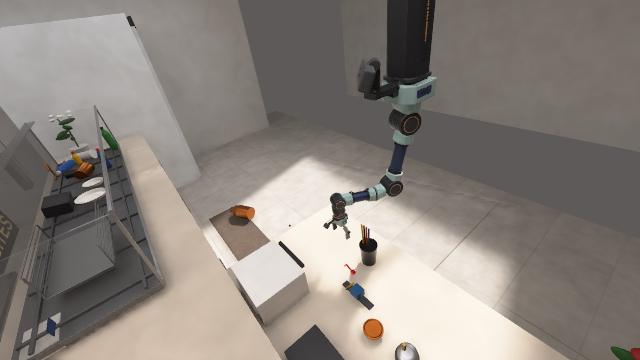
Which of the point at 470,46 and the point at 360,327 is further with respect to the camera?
the point at 470,46

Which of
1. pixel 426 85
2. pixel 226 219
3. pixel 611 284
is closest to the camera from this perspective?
pixel 426 85

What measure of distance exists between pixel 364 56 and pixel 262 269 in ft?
20.335

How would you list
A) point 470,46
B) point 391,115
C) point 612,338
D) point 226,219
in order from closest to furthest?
point 391,115 → point 612,338 → point 226,219 → point 470,46

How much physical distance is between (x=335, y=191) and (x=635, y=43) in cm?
401.6

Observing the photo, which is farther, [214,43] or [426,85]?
[214,43]

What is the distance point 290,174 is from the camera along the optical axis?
163.77 inches

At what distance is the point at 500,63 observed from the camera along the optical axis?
4.266 meters

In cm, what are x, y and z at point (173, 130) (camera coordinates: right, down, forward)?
(-218.6, -73.8, 390.7)

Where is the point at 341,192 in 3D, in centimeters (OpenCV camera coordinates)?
(29.5, 17.1, 359.0)

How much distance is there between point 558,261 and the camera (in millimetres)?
2326

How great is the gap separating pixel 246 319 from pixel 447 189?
2962mm

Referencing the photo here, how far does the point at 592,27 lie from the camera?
3.340 metres

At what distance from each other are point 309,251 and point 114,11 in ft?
15.183

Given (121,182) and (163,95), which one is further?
(163,95)

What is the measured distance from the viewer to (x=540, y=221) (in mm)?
2726

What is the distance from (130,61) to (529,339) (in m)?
4.523

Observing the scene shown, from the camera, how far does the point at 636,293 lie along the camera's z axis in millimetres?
2021

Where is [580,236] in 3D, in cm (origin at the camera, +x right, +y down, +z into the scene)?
(249.9, 54.2, 251.2)

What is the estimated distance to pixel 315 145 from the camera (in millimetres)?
4918

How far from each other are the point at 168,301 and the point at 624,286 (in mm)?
3277

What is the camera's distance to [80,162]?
9.037ft

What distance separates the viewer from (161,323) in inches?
48.74
